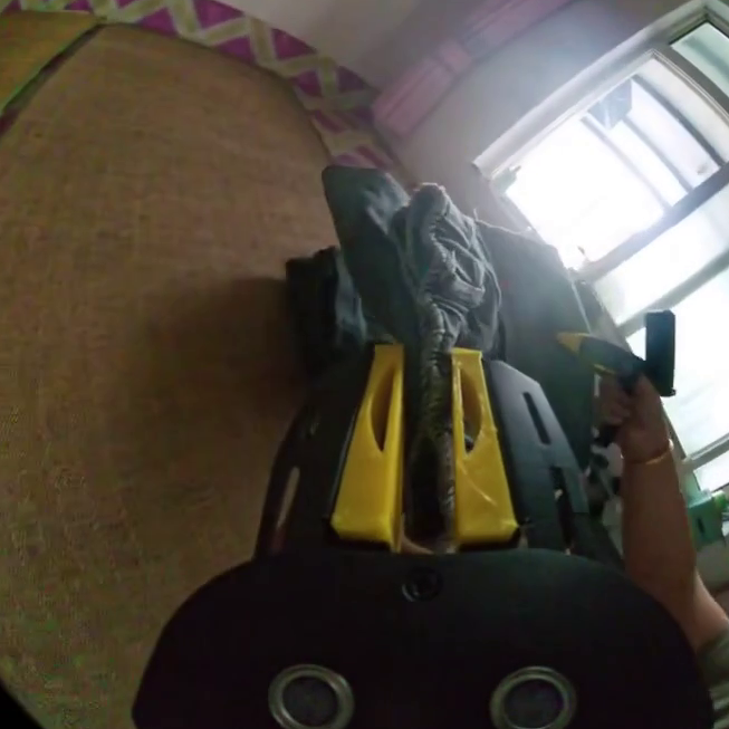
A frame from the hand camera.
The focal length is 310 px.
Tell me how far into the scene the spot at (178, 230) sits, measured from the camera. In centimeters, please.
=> 42.5 centimeters
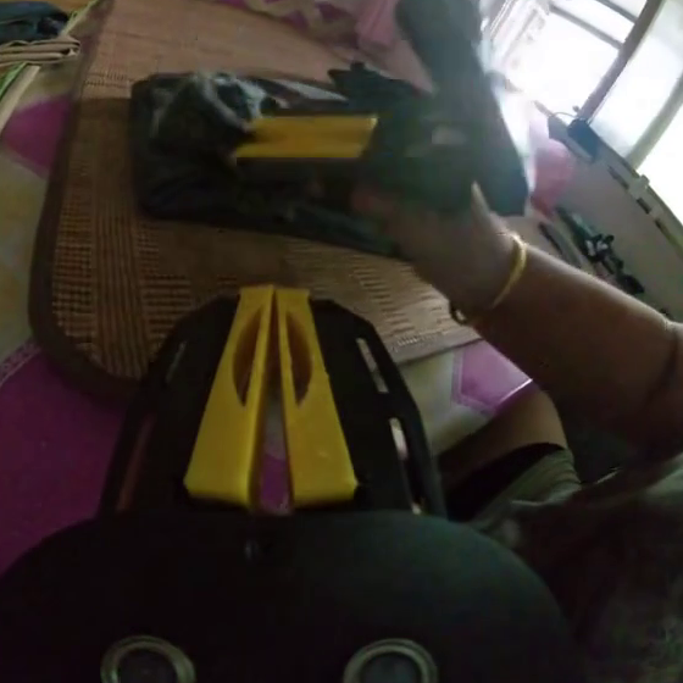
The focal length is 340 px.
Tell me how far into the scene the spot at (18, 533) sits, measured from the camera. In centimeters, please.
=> 11.2 centimeters
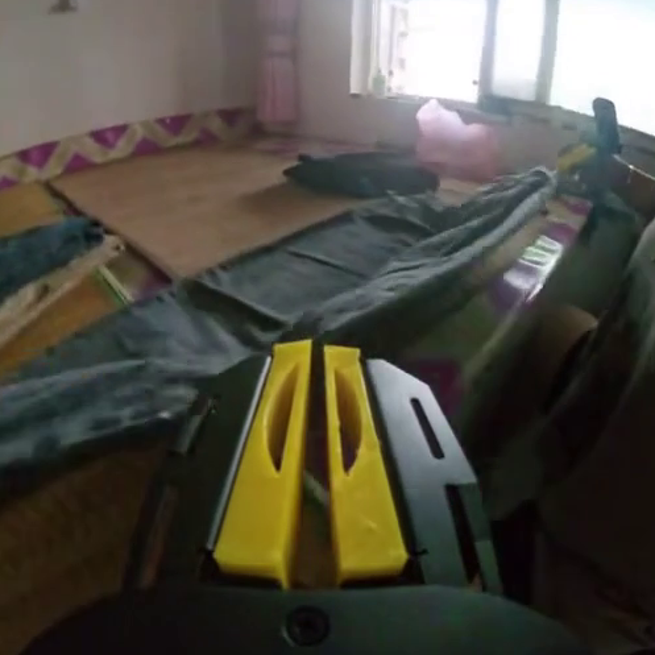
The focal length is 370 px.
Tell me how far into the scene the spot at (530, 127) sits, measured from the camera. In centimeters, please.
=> 153.1 centimeters
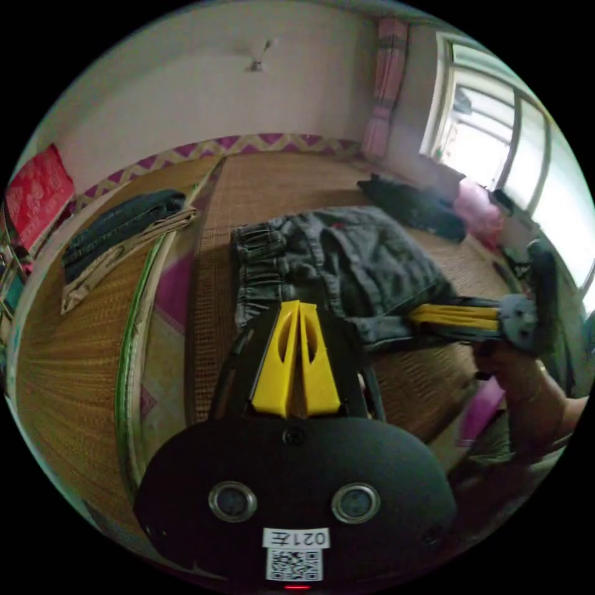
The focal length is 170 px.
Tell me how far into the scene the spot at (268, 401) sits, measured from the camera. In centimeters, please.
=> 6.3 centimeters
